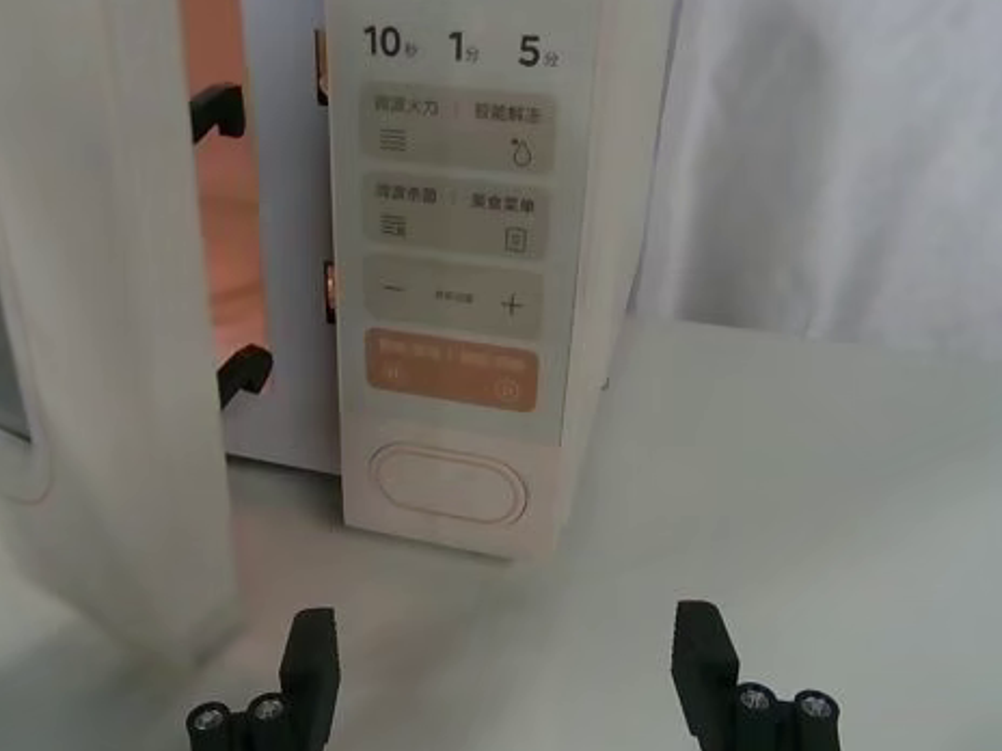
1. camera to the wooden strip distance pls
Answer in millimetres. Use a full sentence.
This image doesn't seem to have a wooden strip in it.
